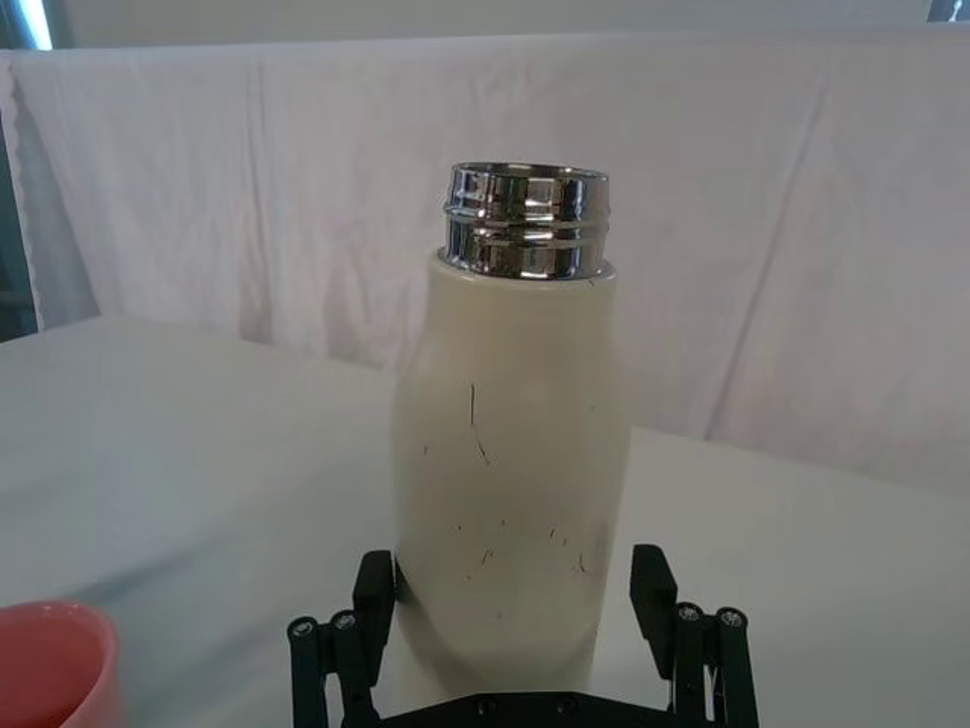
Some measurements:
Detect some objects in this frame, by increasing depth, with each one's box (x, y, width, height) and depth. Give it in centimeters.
1. pink cup: [0, 602, 121, 126], 19.9 cm
2. white cloth: [0, 27, 970, 463], 46.1 cm

